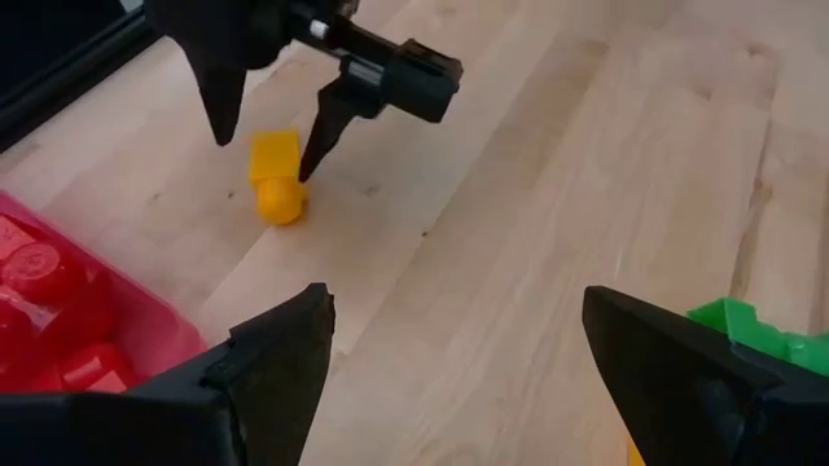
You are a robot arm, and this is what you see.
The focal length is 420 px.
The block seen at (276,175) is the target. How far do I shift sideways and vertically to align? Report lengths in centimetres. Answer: 10.1 centimeters to the left, 0.1 centimeters up.
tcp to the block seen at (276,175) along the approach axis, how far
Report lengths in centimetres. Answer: 16.9 centimeters.
